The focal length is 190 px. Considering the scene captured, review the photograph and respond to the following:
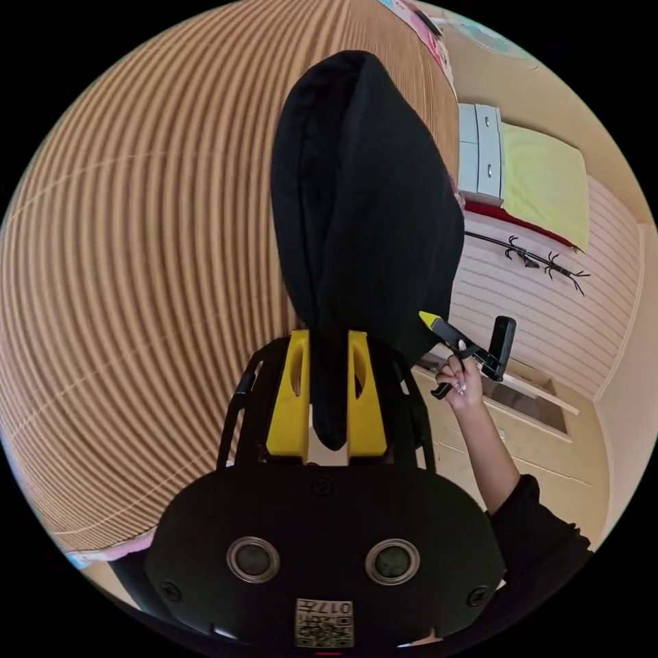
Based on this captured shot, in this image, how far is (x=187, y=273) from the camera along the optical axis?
0.079 metres

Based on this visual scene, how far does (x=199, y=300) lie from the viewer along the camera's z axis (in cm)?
8.9
